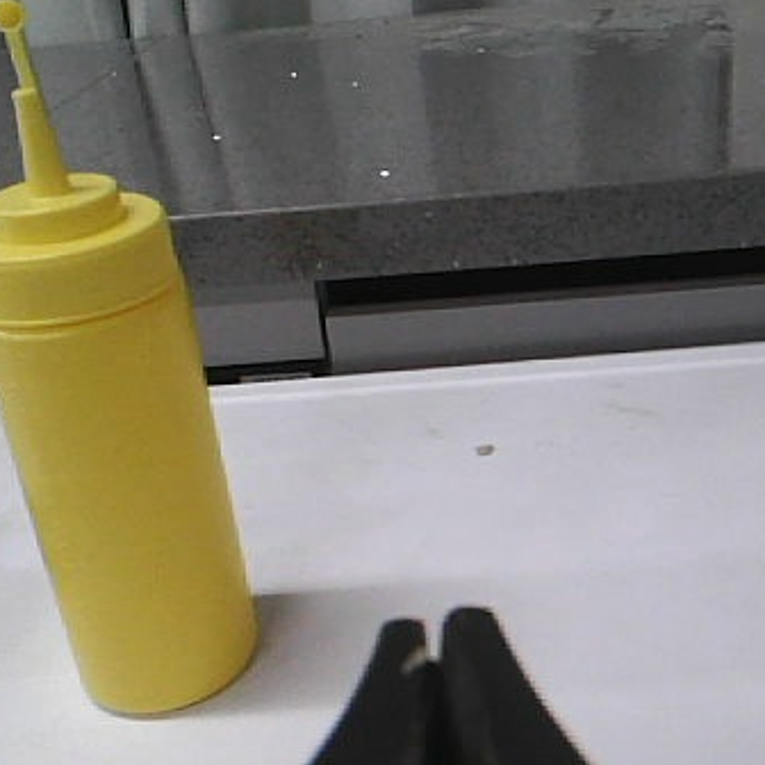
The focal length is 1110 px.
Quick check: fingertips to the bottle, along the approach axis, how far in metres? Close to 0.198 m.
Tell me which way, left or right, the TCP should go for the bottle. Going by the photo, left.
